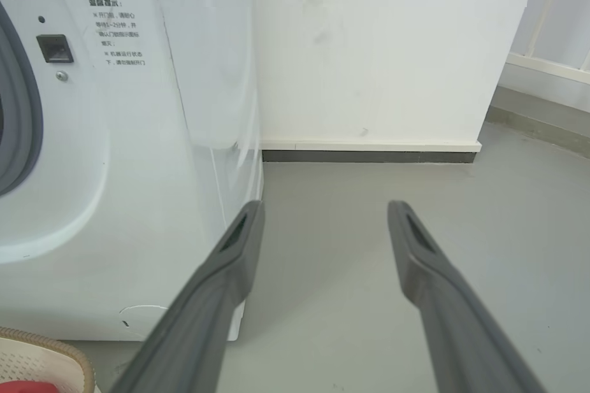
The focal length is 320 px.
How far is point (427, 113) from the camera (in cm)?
94.1
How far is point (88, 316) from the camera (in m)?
0.46
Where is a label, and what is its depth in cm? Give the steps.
Pixel: (115, 32)
Edges: (90, 34), (141, 28)
Size in the image = √((141 - 90)² + (34 - 28)²) = 51 px
Actual size ≈ 4.0 cm
Distance from the camera = focal length · actual size / size in the image = 320 · 4.0 / 51 = 25.1 cm
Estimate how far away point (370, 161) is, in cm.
103.1
